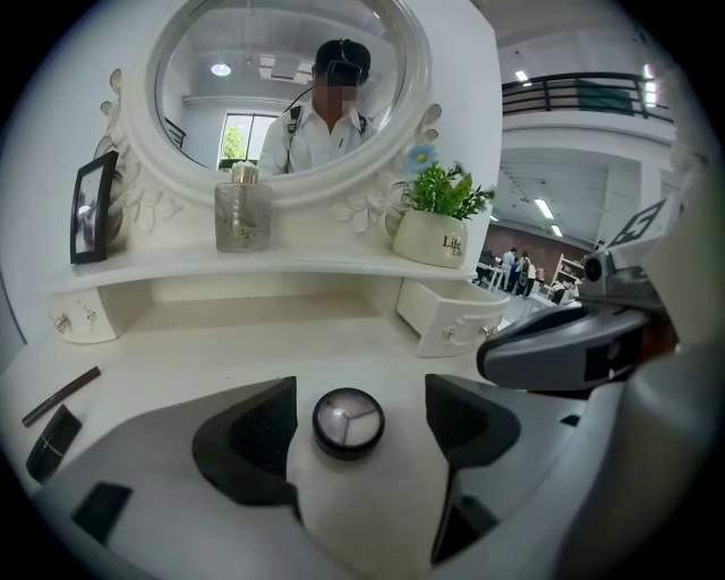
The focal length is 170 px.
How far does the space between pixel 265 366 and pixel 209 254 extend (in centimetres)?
13.7

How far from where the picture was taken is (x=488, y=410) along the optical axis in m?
0.042

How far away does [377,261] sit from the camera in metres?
0.218

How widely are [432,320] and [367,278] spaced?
0.162 meters

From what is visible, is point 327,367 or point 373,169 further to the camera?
point 373,169

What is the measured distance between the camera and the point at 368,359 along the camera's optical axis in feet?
0.595

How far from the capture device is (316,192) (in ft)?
0.744

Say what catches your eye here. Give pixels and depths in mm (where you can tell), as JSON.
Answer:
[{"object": "small round black compact", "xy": [347, 420], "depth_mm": 99}, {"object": "oval mirror", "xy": [288, 79]}]

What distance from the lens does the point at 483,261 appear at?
4.232 m

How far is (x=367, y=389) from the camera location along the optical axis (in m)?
0.146

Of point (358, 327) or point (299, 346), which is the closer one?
point (299, 346)

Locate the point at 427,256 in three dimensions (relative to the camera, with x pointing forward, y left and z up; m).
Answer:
(0.241, -0.101, 0.053)

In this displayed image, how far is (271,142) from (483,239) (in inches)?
25.94

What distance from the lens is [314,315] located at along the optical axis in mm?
245

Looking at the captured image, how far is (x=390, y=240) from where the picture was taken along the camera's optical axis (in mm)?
313

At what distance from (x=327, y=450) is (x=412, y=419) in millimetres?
75

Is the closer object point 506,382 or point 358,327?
point 506,382

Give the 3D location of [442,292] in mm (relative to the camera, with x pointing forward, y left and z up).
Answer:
(286, -147, -1)
